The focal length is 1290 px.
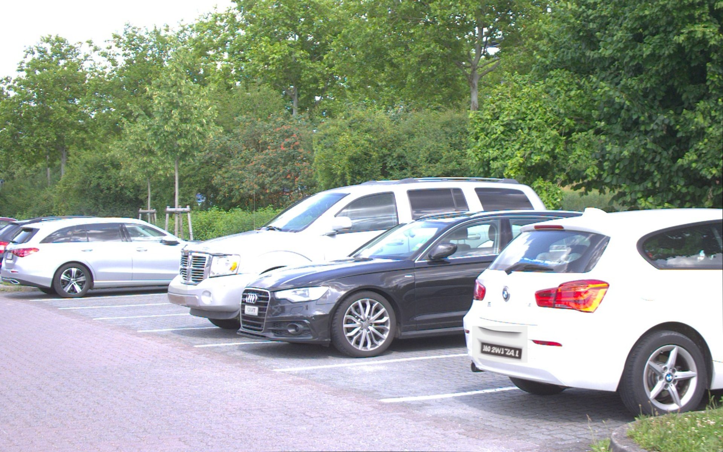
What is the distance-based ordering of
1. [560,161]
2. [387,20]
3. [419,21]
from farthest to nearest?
1. [419,21]
2. [387,20]
3. [560,161]

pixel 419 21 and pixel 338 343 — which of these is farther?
pixel 419 21

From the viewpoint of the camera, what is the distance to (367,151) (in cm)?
3148

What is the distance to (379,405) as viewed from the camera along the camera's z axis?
10.2 metres

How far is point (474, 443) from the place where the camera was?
8.37m

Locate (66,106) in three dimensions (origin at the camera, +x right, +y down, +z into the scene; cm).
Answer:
(-1811, -710, 7996)

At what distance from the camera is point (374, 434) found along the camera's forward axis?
29.2 ft

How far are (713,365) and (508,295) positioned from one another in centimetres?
150

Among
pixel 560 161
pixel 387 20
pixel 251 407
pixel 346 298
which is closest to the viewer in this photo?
pixel 251 407

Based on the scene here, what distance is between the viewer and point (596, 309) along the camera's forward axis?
855 centimetres

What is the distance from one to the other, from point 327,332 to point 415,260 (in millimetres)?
1282

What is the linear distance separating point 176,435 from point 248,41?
49.3 meters

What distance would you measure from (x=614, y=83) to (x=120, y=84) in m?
51.1

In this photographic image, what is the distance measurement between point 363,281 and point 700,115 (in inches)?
363

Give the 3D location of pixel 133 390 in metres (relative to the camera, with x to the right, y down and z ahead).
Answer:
(-1.95, 1.45, 11.18)

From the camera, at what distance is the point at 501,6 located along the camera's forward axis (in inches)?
1650

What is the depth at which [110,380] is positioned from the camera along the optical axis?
11.9 m

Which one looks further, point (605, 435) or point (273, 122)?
point (273, 122)

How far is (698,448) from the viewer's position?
727 centimetres

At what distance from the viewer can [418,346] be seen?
14.4 meters

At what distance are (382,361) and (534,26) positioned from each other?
30.6 metres

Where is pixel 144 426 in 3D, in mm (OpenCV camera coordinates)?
(-1537, 1462, 9244)

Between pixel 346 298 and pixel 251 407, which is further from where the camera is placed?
pixel 346 298
